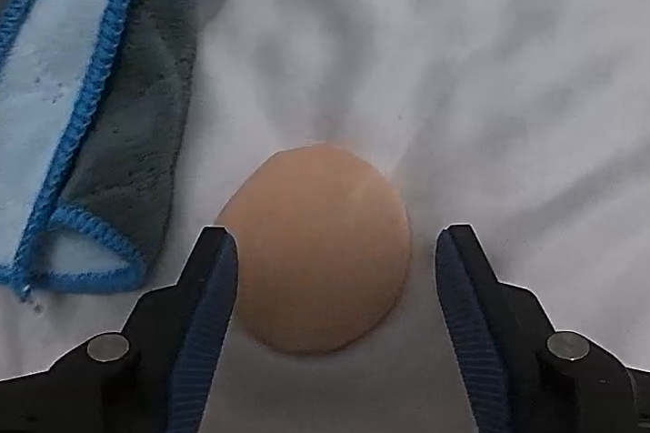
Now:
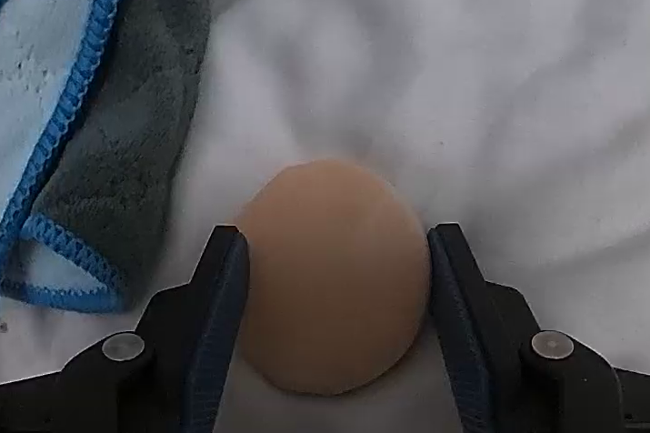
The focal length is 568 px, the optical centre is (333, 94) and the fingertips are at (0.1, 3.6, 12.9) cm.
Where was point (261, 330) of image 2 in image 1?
[259, 300]
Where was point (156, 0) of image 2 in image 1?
[154, 18]
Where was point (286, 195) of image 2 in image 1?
[276, 177]
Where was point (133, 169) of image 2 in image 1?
[145, 161]
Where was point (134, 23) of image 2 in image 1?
[136, 38]
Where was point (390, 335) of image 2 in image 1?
[377, 293]
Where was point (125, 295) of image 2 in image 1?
[142, 272]
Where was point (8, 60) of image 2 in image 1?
[28, 75]
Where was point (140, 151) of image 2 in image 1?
[150, 146]
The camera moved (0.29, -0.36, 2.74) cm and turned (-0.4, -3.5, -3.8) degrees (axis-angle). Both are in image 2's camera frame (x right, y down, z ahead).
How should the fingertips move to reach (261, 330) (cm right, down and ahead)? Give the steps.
Same point in image 1: (259, 300)
Lens distortion: too large to triangulate
Estimated depth: about 11.6 cm
Right of the camera: about -1.6 cm
Down from the camera: about 5.2 cm
Offset = (right, down, depth) - fingertips = (-1.6, 5.2, 11.6) - (0.1, 3.6, 12.9) = (-1.7, 1.6, -1.3) cm
Between the fingers? maybe
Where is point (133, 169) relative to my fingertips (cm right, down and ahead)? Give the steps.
Same point in image 1: (145, 161)
Lens distortion: small
With the camera's turn undone = (145, 161) rotated by (0.4, 3.5, 3.8) degrees = (179, 145)
Disparity in x = 179 - 133 = 46 px
Pixels from centre = 179 - 333 = -154 px
Depth = (focal length * move right - pixels from centre * move ahead) / disparity = (568 * 0.29 - (-154) * 2.74) / 46 = (164.72 - (-421.96)) / 46 = 586.68 / 46 = 12.8 cm
Right of the camera: about -4.8 cm
Down from the camera: about 1.8 cm
Offset = (right, down, depth) - fingertips = (-4.8, 1.8, 12.8) - (0.1, 3.6, 12.9) = (-4.9, -1.8, -0.1) cm
Between the fingers? no
